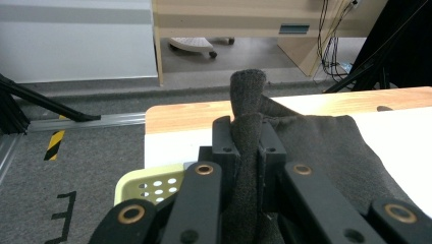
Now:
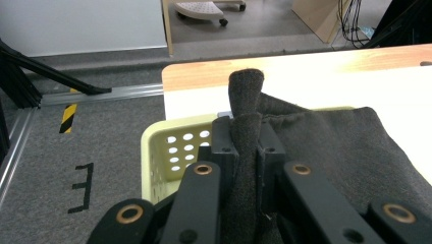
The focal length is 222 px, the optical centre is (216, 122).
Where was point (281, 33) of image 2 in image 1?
[267, 66]
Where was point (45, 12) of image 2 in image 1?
[41, 43]
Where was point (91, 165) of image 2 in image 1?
[73, 193]
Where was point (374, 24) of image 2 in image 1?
[351, 60]
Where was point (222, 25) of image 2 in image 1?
[212, 57]
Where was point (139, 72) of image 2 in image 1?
[129, 100]
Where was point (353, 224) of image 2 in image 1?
on the gripper
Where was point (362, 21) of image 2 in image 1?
[340, 57]
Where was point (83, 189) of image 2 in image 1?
[62, 219]
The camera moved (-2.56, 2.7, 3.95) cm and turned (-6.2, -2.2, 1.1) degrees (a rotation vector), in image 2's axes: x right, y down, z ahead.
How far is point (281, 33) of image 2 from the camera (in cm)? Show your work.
Match in image 1: (267, 66)
Lens distortion: small
With the camera's turn undone = (267, 66) rotated by (6.2, 2.2, -1.1) degrees = (277, 38)
Parallax in y = 38 - 33 = 5 px, too small to triangulate
Depth by eye ≈ 169.7 cm
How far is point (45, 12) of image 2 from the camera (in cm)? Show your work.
Match in image 1: (41, 43)
Lens distortion: small
With the camera's turn undone = (41, 43) rotated by (6.2, 2.2, -1.1) degrees = (45, 21)
Parallax in y = 21 - 12 = 9 px, too small to triangulate
Depth by eye ≈ 106.3 cm
